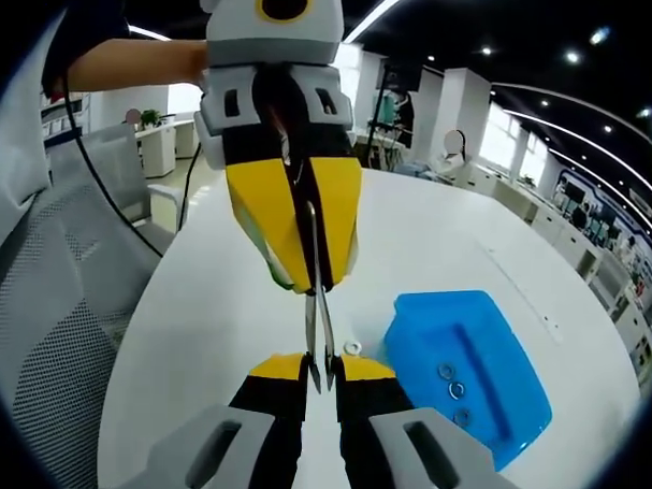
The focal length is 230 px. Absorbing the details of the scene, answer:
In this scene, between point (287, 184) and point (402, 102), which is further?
point (402, 102)

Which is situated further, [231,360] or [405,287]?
[405,287]

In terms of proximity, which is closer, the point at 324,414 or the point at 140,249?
the point at 324,414

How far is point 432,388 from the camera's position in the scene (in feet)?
0.38

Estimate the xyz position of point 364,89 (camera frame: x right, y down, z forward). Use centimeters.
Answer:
(71.3, -286.6, 345.7)

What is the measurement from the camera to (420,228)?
430mm

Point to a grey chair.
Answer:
[44, 334]

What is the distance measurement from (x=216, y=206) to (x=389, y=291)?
0.33m

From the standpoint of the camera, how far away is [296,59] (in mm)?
102

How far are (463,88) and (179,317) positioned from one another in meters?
4.58

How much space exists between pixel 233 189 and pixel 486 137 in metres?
5.53

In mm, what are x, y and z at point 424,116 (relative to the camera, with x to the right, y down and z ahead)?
(2004, -2621, 3790)

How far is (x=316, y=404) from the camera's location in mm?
142

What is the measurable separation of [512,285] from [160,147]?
3.60 m

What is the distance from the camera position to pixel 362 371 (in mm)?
82

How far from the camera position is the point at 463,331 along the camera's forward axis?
0.21m

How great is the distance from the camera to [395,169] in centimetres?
219.5

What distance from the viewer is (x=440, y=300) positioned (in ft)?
0.63
